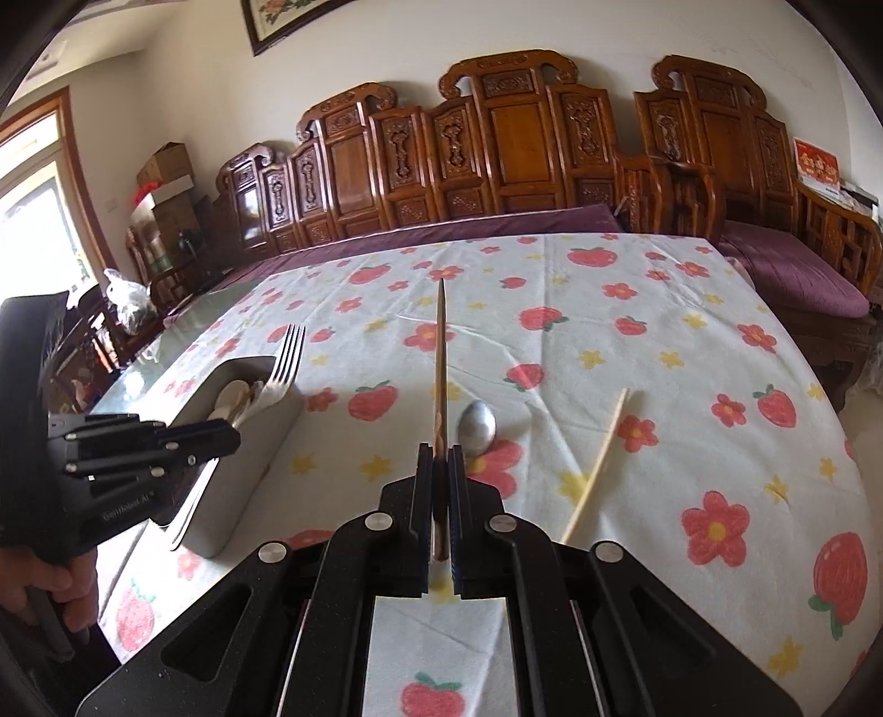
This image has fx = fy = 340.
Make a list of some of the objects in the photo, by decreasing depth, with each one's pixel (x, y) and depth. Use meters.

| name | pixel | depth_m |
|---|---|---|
| carved wooden armchair | [171, 289] | 1.391 |
| carved wooden armchair | [515, 132] | 0.963 |
| carved wooden sofa | [515, 132] | 0.962 |
| purple seat cushion | [599, 218] | 0.878 |
| metal spoon | [477, 425] | 0.252 |

